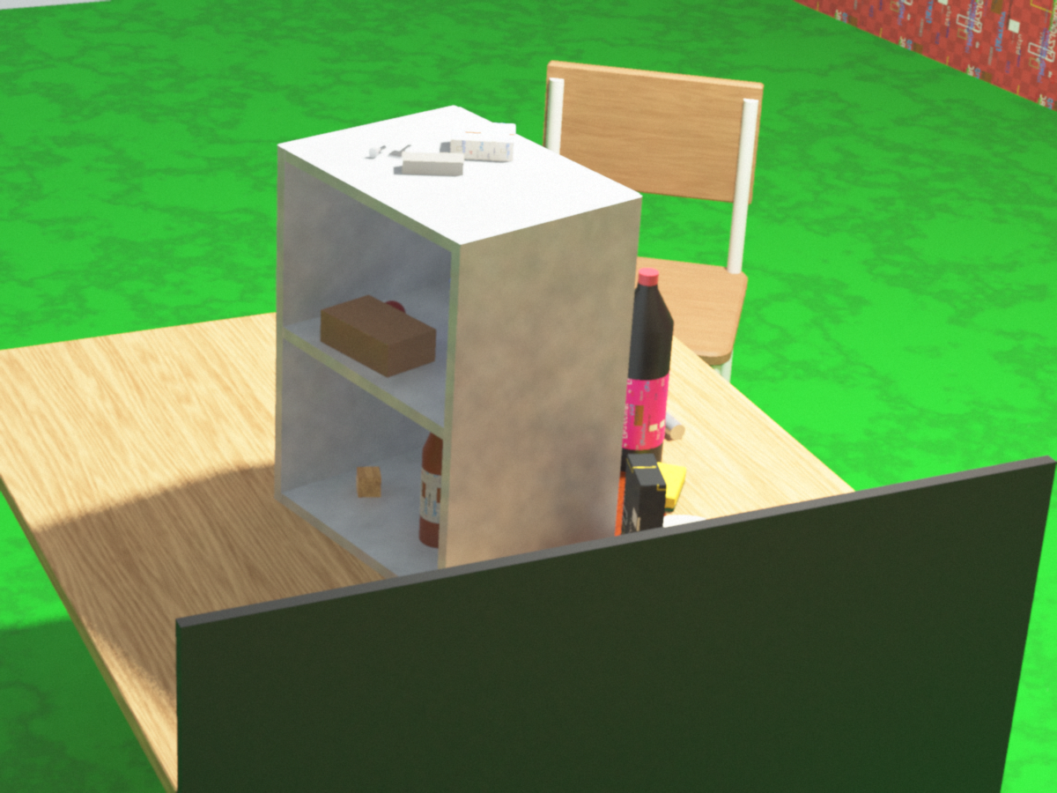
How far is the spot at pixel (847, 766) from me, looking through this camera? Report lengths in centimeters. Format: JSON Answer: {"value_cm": 329}
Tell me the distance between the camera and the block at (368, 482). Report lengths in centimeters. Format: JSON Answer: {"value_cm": 352}
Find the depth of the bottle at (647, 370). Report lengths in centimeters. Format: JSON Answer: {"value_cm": 360}
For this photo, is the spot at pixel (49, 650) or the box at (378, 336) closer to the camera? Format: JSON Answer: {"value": "box at (378, 336)"}
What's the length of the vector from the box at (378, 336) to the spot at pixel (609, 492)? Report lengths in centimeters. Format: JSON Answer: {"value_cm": 40}
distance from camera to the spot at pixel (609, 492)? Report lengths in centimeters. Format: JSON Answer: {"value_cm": 339}
